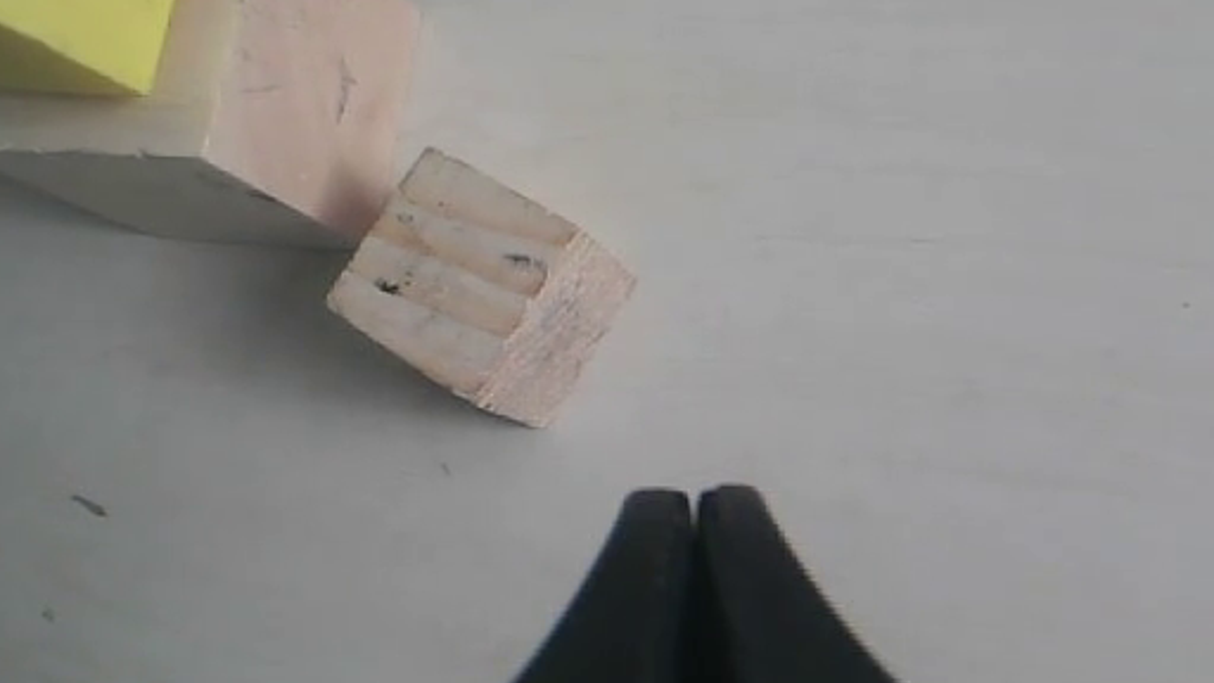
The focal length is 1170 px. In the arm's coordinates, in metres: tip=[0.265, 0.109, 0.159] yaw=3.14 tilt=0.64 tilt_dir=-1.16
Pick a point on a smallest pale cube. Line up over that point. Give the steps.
Smallest pale cube: pixel (480, 285)
Going straight down, the gripper lands at: (876, 542)
Offset right in the picture ≈ -0.090 m
Offset up in the picture ≈ 0.060 m
Picture right, in the arm's axes = (cos(yaw), sin(yaw)) = (cos(3.14), sin(3.14)) = (-1.000, 0.002)
Picture up, in the arm's axes = (-sin(yaw), cos(yaw)) = (-0.002, -1.000)
Move = offset right × picture right + offset up × picture up = -0.090 × (-1.000, 0.002) + 0.060 × (-0.002, -1.000) = (0.090, -0.060) m
New position = tip + move = (0.265, 0.109) + (0.090, -0.060) = (0.355, 0.049) m
Length of the move = √(0.090² + (-0.060)²) = 0.108 m
Lined up already (within 0.02 m)? 0.108 ≥ 0.02, so no
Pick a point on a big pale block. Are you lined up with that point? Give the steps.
Big pale block: pixel (259, 141)
Going straight down, the gripper lands at: (876, 542)
Offset right in the picture ≈ -0.148 m
Offset up in the picture ≈ 0.098 m
Picture right, in the arm's axes = (cos(yaw), sin(yaw)) = (cos(3.14), sin(3.14)) = (-1.000, 0.002)
Picture up, in the arm's axes = (-sin(yaw), cos(yaw)) = (-0.002, -1.000)
Move = offset right × picture right + offset up × picture up = -0.148 × (-1.000, 0.002) + 0.098 × (-0.002, -1.000) = (0.148, -0.098) m
New position = tip + move = (0.265, 0.109) + (0.148, -0.098) = (0.413, 0.011) m
Length of the move = √(0.148² + (-0.098)²) = 0.178 m
Lined up (within 0.02 m)? 0.178 ≥ 0.02, so no
